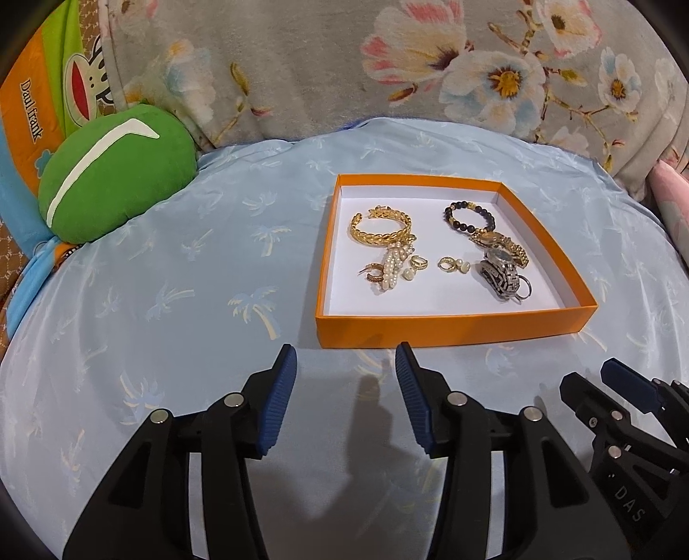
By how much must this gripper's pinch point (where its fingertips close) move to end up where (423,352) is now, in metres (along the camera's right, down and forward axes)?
(0.050, 0.011, 0.025)

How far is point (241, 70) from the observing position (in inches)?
13.02

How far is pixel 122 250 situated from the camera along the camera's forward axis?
26.4cm

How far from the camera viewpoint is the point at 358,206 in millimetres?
290

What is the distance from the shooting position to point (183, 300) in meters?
0.196

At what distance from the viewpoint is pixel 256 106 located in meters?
0.394

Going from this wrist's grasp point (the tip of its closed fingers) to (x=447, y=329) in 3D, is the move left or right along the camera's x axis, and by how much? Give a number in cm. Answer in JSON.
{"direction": "right", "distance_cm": 6.0}

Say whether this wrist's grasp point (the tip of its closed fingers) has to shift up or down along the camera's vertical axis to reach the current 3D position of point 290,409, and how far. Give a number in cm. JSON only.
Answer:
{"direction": "down", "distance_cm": 3.7}

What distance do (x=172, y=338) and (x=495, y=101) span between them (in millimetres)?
581

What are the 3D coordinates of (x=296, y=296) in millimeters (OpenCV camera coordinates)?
(-36, 12, 197)

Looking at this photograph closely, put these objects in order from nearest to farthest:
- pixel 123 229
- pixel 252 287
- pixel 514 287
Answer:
pixel 514 287 → pixel 252 287 → pixel 123 229

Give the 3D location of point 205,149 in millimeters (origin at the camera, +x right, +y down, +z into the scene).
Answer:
(-294, -276, 456)

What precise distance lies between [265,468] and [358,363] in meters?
0.082

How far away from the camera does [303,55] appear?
321mm

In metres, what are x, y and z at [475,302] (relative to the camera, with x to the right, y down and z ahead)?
(0.099, 0.017, 0.183)

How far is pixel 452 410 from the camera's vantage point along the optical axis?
69 millimetres

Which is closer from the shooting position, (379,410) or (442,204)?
(379,410)

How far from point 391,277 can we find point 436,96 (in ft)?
1.291

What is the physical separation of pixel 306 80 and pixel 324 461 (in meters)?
0.507

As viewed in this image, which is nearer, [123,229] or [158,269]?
[158,269]

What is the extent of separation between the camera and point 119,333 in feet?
0.548

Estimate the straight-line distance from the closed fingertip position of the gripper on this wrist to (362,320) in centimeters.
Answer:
1.9

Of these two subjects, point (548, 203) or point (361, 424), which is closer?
point (361, 424)

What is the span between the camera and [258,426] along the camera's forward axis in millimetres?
67

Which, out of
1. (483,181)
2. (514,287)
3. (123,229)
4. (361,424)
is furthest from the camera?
(123,229)

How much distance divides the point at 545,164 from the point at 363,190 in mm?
358

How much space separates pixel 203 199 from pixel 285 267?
216 mm
